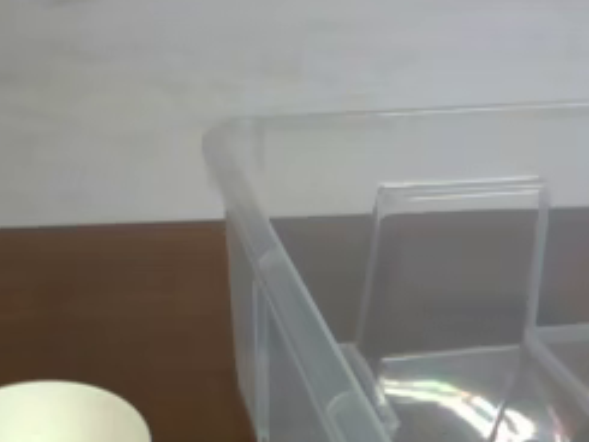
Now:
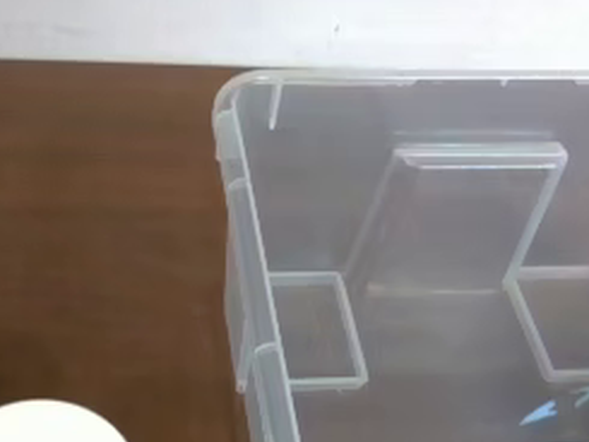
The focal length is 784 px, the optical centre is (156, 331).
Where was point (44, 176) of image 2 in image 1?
[49, 301]
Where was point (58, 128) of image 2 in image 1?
[63, 268]
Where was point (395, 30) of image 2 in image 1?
hidden
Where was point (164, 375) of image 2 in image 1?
[179, 440]
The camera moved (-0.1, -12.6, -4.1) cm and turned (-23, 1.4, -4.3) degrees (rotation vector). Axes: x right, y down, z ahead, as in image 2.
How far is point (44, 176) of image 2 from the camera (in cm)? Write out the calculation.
Match in image 1: (49, 301)
Lens distortion: small
Corrected for the turn = (49, 301) rotated by (23, -1.4, 4.3) degrees = (32, -48)
Disparity in y = -48 - 176 = -224 px
Pixels from centre = -48 - 331 = -379 px
Depth = (focal length * move down - pixels from centre * move ahead) / disparity = (784 * (-12.6) - (-379) * (-4.1)) / (-224) = (-9878.4 - 1553.9) / (-224) = -11432.3 / (-224) = 51.0 cm
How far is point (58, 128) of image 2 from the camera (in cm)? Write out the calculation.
Match in image 1: (63, 268)
Lens distortion: small
Corrected for the turn = (63, 268) rotated by (23, -1.4, 4.3) degrees = (49, -88)
Disparity in y = -88 - 128 = -216 px
Pixels from centre = -88 - 331 = -419 px
Depth = (focal length * move down - pixels from centre * move ahead) / disparity = (784 * (-12.6) - (-419) * (-4.1)) / (-216) = (-9878.4 - 1717.9) / (-216) = -11596.3 / (-216) = 53.7 cm
